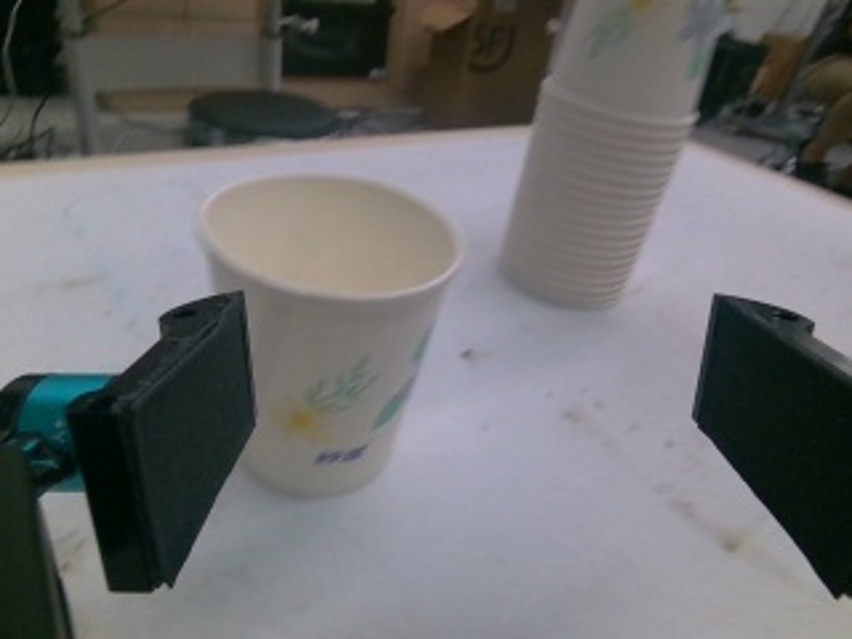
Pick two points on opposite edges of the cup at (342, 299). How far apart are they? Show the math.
Real size: about 9.4 cm
Endpoints: (317, 175), (377, 473)
Apparent size = sqrt((377 - 317)^2 + (473 - 175)^2) = 304 px
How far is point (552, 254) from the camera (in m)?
0.288
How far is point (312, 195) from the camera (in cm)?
17.5
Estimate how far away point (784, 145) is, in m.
3.520
